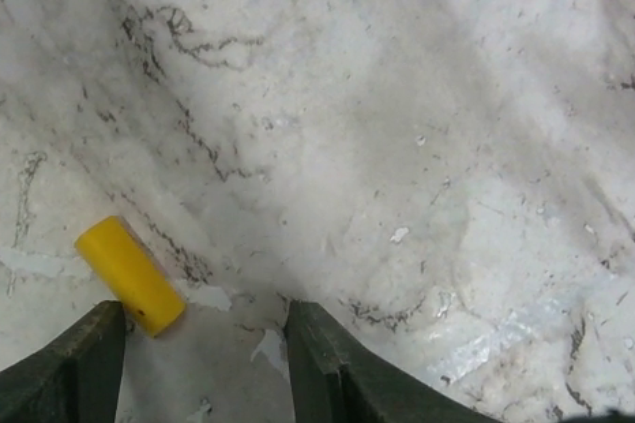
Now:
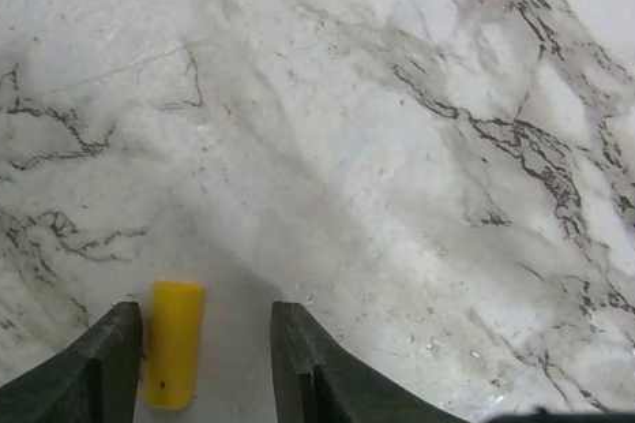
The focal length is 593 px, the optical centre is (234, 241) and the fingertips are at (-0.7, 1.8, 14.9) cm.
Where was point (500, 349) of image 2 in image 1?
[617, 229]
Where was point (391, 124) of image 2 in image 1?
out of view
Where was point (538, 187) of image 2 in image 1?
out of view
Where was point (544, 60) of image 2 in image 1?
out of view
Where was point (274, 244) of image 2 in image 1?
[393, 75]
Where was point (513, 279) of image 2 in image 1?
out of view
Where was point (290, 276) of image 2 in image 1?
[404, 110]
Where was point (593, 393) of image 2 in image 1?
out of view
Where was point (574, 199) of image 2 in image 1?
out of view
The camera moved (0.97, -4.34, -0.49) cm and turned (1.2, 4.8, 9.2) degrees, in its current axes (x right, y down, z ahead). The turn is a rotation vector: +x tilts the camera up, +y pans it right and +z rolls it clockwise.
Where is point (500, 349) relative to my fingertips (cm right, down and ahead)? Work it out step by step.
Match in image 1: (617, 229)
Lens distortion: small
Without the rotation = (617, 229) rotated by (-1.2, -4.8, -9.2) degrees = (544, 187)
Disparity in y = 187 - 349 = -162 px
Pixels from centre = 187 - 241 = -54 px
Depth = (focal length * move down - pixels from centre * move ahead) / disparity = (593 * (-4.34) - (-54) * (-0.49)) / (-162) = (-2573.62 - 26.46) / (-162) = -2600.08 / (-162) = 16.0 cm
Right of the camera = (x - centre x) * depth / focal length = (500 - 234) * 16.0 / 593 = 7.2 cm
Down from the camera = (y - centre y) * depth / focal length = (349 - 241) * 16.0 / 593 = 2.9 cm
From the fingertips = (right, down, depth) - fingertips = (7.2, 2.9, 16.0) - (-0.7, 1.8, 14.9) = (7.9, 1.1, 1.1) cm
Between the fingers? no
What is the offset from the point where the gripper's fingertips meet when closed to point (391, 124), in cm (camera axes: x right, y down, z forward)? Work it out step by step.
Match in image 1: out of view, so can't triangulate
Estimated depth ~ 15.3 cm
Right of the camera = (x - centre x) * depth / focal length = (391 - 234) * 15.3 / 593 = 4.1 cm
Down from the camera = (y - centre y) * depth / focal length = (124 - 241) * 15.3 / 593 = -3.0 cm
From the fingertips = (right, down, depth) - fingertips = (4.1, -3.0, 15.3) - (-0.7, 1.8, 14.9) = (4.8, -4.8, 0.4) cm
Between the fingers? no
